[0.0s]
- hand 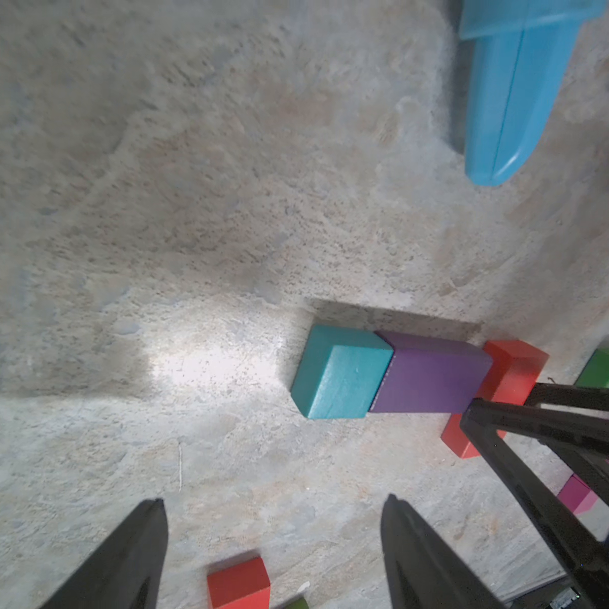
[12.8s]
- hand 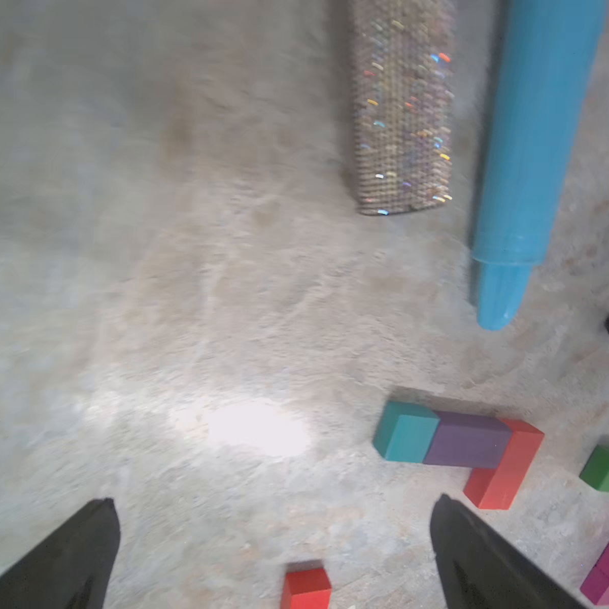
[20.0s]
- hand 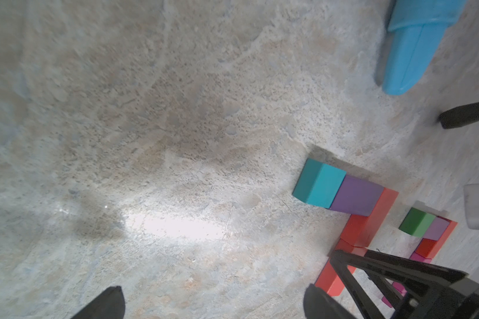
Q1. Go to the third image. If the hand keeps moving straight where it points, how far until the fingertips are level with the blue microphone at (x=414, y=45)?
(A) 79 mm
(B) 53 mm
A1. A

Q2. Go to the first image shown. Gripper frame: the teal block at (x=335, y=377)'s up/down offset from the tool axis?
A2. Up 17 mm.

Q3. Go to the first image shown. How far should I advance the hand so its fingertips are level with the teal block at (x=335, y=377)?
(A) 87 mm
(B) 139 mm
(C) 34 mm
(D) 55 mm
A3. C

